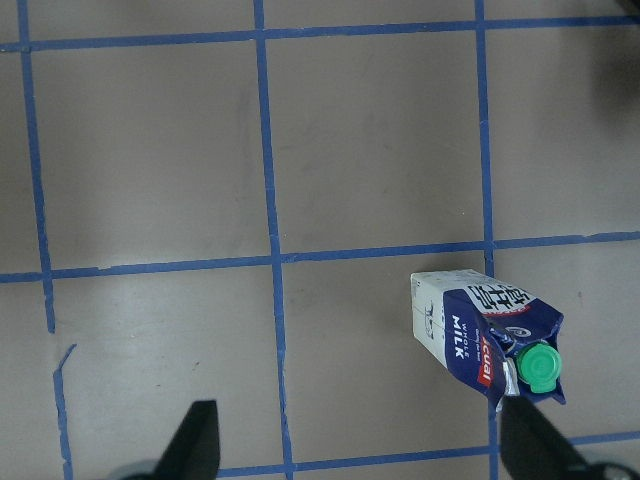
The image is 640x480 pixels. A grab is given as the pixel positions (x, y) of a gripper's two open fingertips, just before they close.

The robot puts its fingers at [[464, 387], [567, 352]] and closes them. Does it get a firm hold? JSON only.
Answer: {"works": true}

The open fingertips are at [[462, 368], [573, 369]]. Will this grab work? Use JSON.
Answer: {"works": true}

